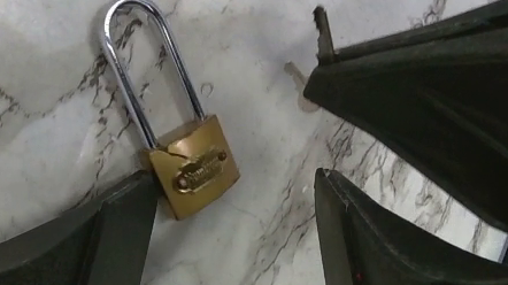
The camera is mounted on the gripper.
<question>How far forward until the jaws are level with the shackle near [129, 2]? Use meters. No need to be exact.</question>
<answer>0.04 m</answer>
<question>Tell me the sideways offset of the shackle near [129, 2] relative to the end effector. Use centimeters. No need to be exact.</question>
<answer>3 cm left</answer>
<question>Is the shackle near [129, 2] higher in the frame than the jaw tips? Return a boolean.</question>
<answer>True</answer>
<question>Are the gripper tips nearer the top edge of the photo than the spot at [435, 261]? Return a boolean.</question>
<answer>True</answer>
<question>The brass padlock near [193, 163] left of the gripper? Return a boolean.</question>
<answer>True</answer>
